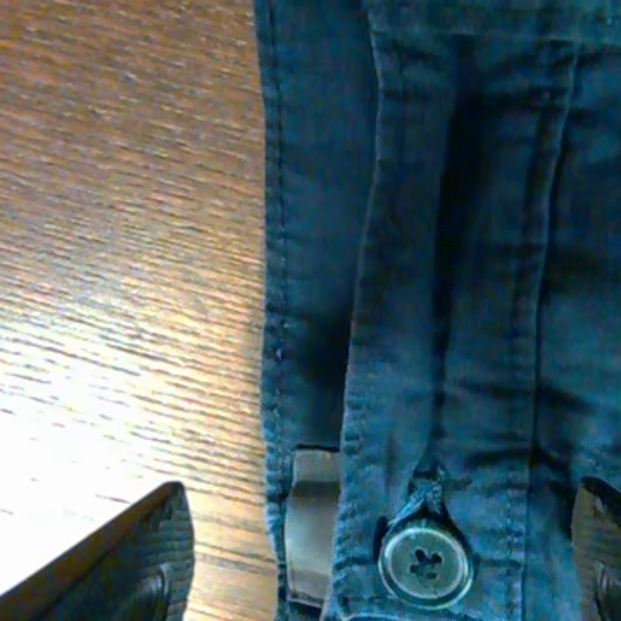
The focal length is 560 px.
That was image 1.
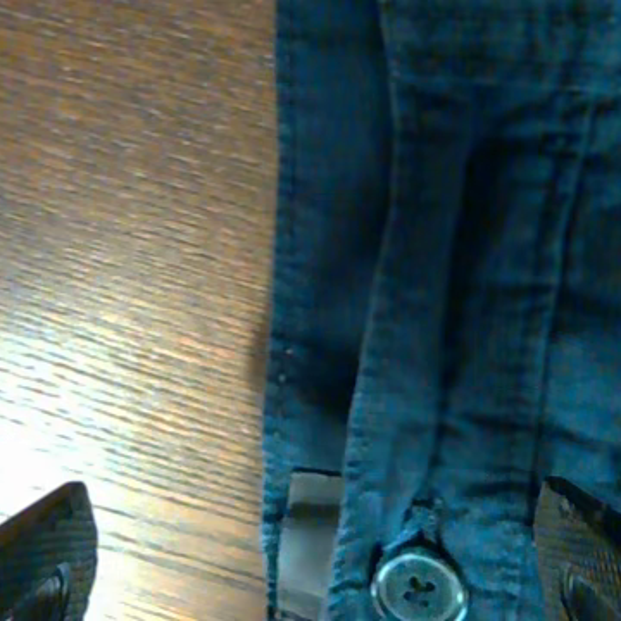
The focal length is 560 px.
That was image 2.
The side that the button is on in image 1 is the right.
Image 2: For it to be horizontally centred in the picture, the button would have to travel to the left.
